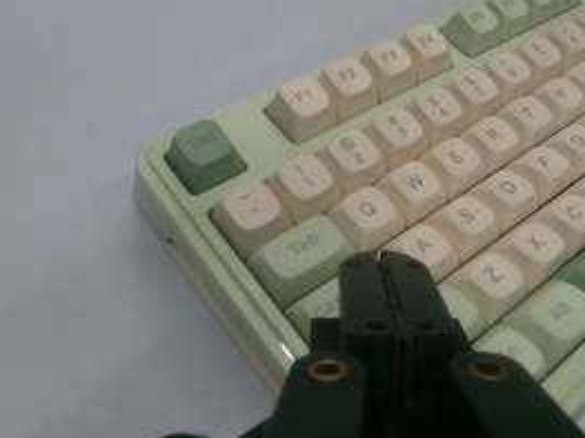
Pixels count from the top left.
[INFO] pixel of the Tab key: (301, 252)
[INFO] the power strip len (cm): not in the image
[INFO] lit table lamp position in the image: no lit table lamp visible
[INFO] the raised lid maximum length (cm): not in view
